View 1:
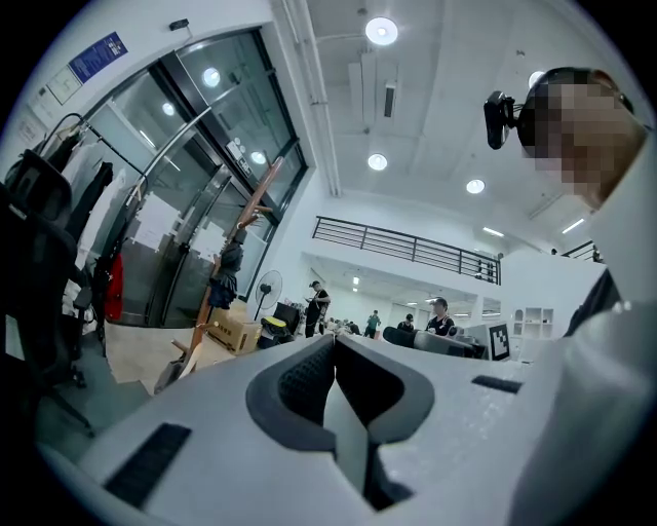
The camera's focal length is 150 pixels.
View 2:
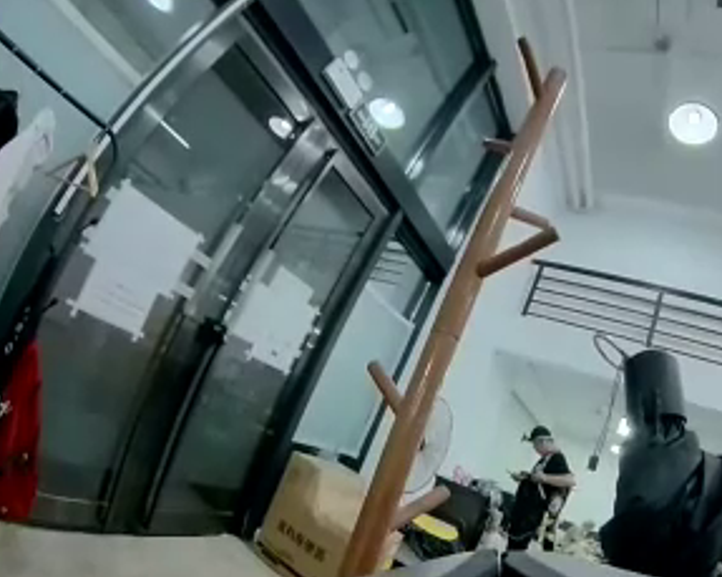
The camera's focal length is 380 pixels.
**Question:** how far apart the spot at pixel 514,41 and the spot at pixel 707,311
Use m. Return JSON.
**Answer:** {"value_m": 3.25}

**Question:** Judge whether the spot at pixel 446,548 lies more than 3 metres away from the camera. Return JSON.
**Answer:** {"value": false}

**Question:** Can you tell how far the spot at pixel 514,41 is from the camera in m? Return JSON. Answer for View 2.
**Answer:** {"value_m": 2.99}

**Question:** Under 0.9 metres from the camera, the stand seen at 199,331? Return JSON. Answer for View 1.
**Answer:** {"value": true}

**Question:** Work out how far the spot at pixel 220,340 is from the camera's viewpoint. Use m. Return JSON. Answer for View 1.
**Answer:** {"value_m": 1.77}

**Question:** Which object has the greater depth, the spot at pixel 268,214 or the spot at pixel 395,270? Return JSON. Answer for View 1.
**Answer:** {"value": "spot at pixel 395,270"}

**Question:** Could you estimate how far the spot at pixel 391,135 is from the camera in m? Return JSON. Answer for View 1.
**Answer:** {"value_m": 3.13}

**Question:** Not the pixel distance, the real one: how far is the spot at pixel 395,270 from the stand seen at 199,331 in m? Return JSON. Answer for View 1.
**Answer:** {"value_m": 4.00}

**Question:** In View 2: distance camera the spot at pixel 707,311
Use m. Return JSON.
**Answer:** {"value_m": 2.83}

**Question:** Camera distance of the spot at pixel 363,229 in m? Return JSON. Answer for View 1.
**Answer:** {"value_m": 4.29}

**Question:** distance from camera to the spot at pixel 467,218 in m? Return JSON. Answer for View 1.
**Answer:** {"value_m": 4.05}

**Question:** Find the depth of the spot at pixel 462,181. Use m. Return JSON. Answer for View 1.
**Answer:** {"value_m": 3.41}

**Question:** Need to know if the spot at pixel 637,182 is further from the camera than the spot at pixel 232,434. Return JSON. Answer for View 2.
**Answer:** {"value": true}

